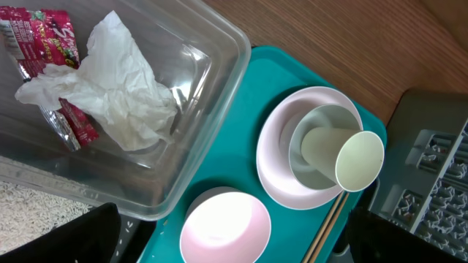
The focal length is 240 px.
1. gripper axis vs the tissue: inside 5 cm?
nope
2. What's the forward offset of the red wrapper from the fingertips along the tool axis?
16.2 cm
3. Distance from the end of the fingers to the small bowl at (x=227, y=229), please.
26.5 cm
